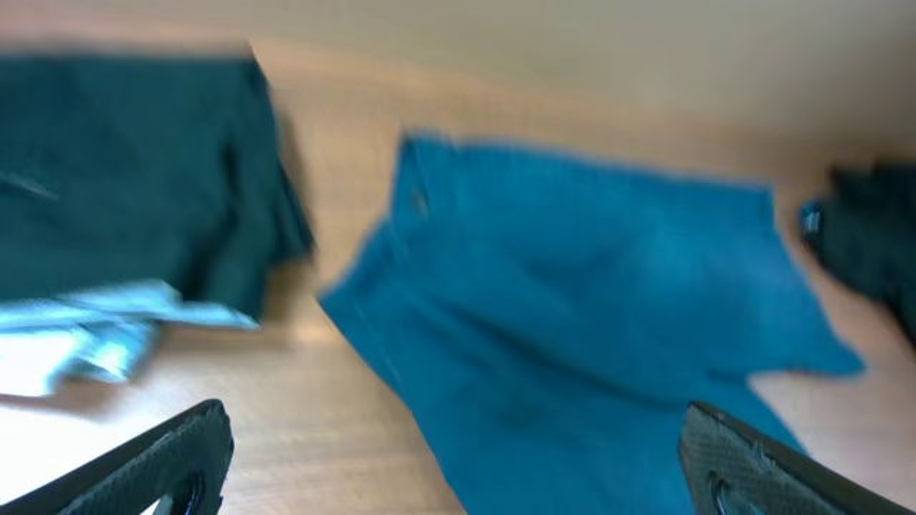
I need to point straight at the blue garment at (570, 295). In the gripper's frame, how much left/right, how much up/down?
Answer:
right by 4.1 in; down by 5.8 in
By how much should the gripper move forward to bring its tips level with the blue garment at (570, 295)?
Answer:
11.8 in
